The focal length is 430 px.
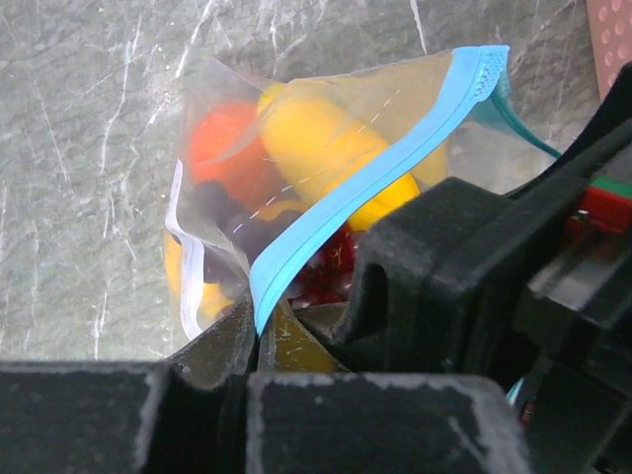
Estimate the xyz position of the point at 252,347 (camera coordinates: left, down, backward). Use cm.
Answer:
(1.3, 2.3, -8.9)

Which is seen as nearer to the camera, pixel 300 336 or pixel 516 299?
pixel 516 299

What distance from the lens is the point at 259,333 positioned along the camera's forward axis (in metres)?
0.097

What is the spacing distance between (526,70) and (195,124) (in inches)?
10.13

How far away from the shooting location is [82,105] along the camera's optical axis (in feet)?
1.137

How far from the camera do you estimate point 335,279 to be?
0.221 metres

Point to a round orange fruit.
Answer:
[223, 148]

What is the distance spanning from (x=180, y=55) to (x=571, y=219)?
0.342 metres

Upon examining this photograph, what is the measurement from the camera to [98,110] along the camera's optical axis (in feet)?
1.135

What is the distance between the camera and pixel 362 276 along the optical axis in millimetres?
66

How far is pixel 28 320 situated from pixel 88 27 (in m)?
0.264

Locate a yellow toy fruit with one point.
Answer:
[311, 129]

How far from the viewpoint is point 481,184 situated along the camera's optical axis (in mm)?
337

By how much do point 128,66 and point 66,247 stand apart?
6.50 inches

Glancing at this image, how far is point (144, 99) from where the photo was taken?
343 mm

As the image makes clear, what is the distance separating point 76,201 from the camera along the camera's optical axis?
0.355 metres

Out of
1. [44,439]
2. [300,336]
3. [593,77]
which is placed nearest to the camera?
[44,439]

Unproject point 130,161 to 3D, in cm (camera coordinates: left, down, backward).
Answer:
(15.7, -6.4, -34.9)

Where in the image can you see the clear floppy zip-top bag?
(206, 110)

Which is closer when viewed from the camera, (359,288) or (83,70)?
(359,288)
